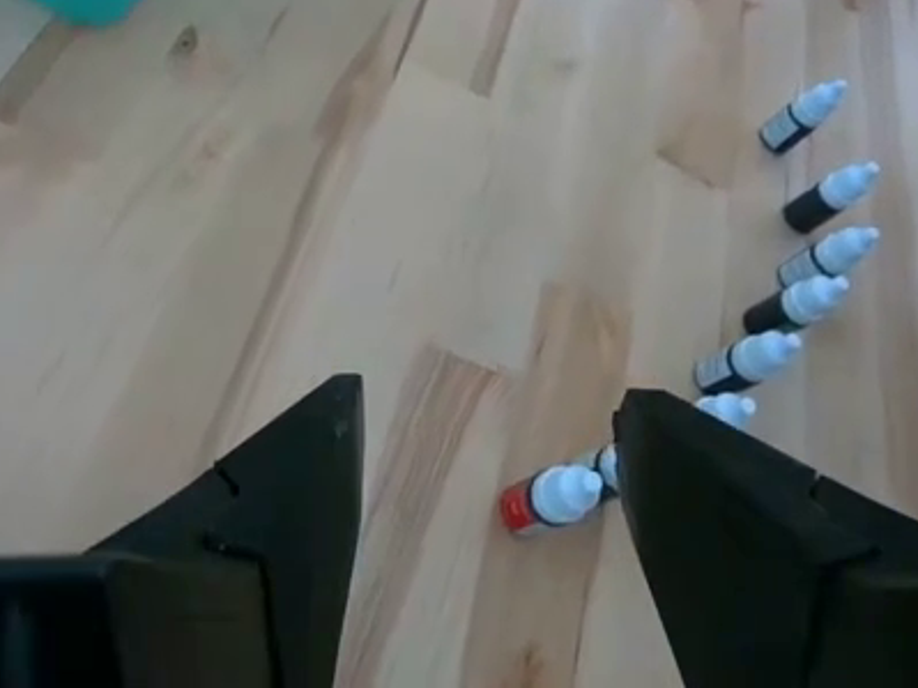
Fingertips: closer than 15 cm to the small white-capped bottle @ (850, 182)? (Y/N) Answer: N
